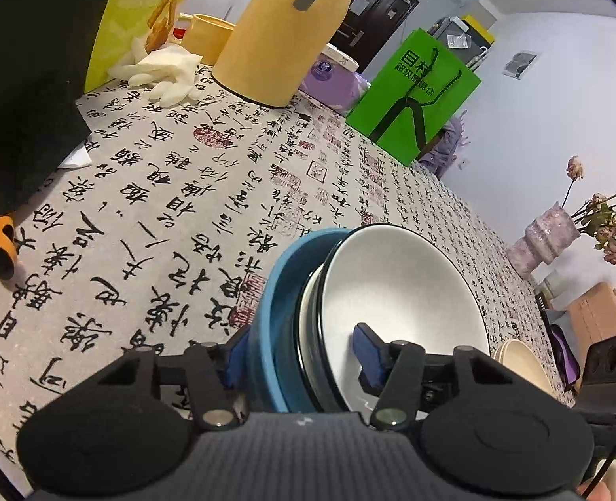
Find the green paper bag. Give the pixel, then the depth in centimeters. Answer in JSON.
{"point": [414, 94], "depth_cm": 53.7}
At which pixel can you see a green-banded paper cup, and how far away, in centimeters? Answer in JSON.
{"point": null, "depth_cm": null}
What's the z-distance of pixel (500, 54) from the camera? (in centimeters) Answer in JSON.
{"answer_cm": 196.2}
